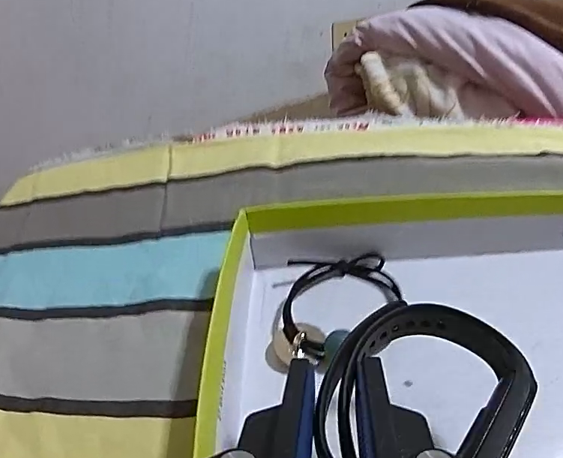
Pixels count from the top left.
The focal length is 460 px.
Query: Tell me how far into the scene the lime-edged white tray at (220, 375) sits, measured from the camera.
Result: It's roughly 140 millimeters from the lens.
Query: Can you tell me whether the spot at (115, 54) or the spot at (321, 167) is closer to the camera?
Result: Looks like the spot at (321, 167).
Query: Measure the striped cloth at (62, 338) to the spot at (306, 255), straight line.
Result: It's about 121 millimeters.
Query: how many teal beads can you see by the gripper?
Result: there's one teal bead.
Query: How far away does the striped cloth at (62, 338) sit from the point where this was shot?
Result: Approximately 194 millimeters.
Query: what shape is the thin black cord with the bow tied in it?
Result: a rough loop
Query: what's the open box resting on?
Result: it's resting on a striped fabric that looks like a bedspread.
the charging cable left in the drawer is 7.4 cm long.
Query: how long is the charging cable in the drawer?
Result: the charging cable is 7.4 cm long.
